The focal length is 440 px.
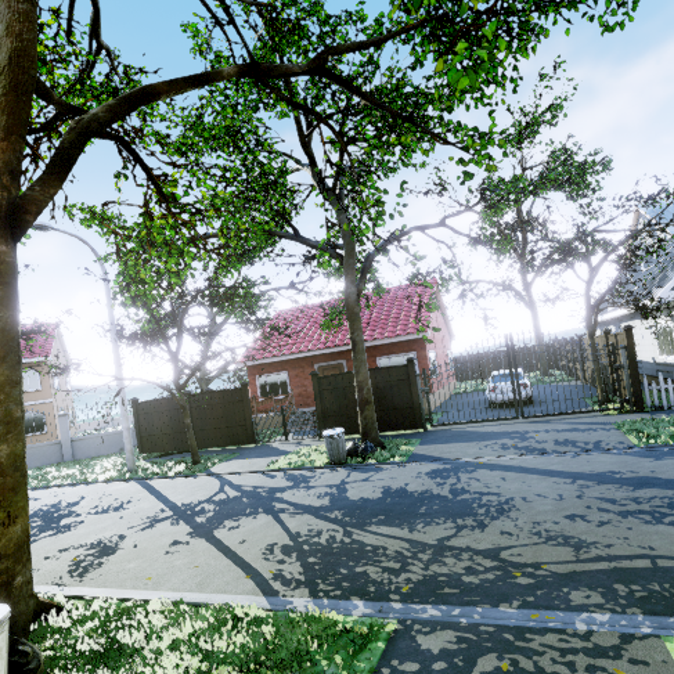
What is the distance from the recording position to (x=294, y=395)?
23.6 metres

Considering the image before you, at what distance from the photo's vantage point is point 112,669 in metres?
4.00

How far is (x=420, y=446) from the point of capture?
13.0 m

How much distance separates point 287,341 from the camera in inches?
968

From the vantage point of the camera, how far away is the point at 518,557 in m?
5.32

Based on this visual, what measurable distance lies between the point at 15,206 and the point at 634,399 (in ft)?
50.8

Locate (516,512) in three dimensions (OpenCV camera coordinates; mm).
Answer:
(2864, 2813, 6791)

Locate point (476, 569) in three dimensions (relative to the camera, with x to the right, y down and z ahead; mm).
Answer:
(1706, 2843, 5161)

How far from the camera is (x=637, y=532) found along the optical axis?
18.1 feet

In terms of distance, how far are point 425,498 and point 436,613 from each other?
12.5ft

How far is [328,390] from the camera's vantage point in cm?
1687

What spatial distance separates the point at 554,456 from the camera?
10.1m

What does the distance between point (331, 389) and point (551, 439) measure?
7994 mm

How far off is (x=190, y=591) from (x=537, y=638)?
14.2 ft

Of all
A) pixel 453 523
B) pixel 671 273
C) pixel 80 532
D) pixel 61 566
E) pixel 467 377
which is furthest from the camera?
pixel 467 377

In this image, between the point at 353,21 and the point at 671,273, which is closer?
the point at 353,21

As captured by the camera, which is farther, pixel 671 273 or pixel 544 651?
pixel 671 273

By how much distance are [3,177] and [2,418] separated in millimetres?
2853

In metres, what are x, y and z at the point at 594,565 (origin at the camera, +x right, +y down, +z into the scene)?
(2.96, 2.64, 4.85)

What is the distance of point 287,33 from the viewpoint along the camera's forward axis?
12742 millimetres

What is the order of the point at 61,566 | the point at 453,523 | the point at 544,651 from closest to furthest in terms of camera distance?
the point at 544,651 < the point at 453,523 < the point at 61,566

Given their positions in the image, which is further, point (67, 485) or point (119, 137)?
point (67, 485)

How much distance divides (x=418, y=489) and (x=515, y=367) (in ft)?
24.3
